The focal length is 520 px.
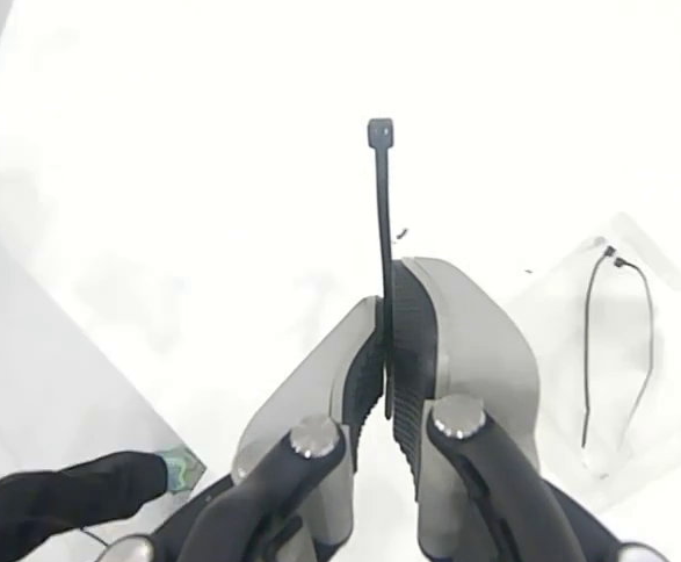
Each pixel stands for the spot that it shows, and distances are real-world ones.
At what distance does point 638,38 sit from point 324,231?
19.6 centimetres

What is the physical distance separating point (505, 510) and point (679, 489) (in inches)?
8.06

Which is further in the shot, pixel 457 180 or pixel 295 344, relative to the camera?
pixel 295 344

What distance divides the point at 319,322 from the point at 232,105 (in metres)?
0.170

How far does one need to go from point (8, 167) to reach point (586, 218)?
20.11 inches

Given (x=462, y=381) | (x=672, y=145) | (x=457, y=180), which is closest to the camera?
(x=462, y=381)

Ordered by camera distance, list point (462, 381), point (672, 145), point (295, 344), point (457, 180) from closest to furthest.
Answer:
point (462, 381) → point (672, 145) → point (457, 180) → point (295, 344)

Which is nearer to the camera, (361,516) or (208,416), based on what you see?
(361,516)

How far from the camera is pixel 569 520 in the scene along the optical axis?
0.247 feet

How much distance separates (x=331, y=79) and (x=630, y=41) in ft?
0.566

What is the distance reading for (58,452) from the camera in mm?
1569

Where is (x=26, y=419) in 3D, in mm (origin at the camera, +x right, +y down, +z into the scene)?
(-951, 429, 1662)

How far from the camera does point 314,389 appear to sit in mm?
96

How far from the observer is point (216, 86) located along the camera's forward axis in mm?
385

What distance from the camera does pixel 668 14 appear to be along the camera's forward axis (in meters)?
0.234

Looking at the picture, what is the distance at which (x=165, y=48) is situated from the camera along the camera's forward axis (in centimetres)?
41.7

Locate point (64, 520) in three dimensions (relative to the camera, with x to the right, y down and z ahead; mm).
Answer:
(-482, 426, 951)

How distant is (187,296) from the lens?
383 mm

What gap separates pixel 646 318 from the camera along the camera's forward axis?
229mm

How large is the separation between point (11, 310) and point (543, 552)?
1988 millimetres

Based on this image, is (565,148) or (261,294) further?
(261,294)

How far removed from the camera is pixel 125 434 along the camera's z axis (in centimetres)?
143.1

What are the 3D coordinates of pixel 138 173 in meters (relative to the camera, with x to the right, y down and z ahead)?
(-0.155, -0.083, 0.421)
